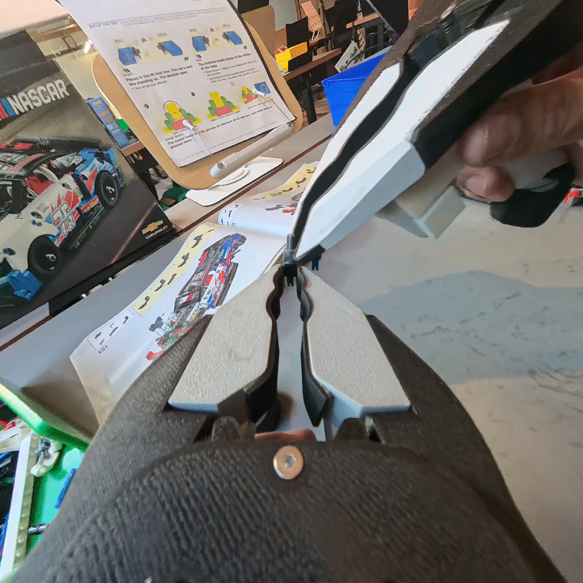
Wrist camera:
Q: So how far away from us is the spot at column 24, row 549 in this picture?
(A) 16.8 cm
(B) 11.3 cm
(C) 7.6 cm
A: (A) 16.8 cm
Q: Find the depth of the spot at column 27, row 249.
(A) 76.9 cm
(B) 19.6 cm
(C) 38.8 cm
A: (C) 38.8 cm
Q: whether the spot at column 97, row 282 is farther from the viewer than the spot at column 62, row 112
(A) Yes
(B) No
A: (A) Yes
Q: Is the spot at column 240, row 145 farther from the camera than the spot at column 361, row 111, or is it the other way around?
(A) the spot at column 240, row 145
(B) the spot at column 361, row 111
A: (A) the spot at column 240, row 145
Q: 100 cm — is the spot at column 258, row 196 closer than that to the camera?
(A) Yes
(B) No
A: (A) Yes
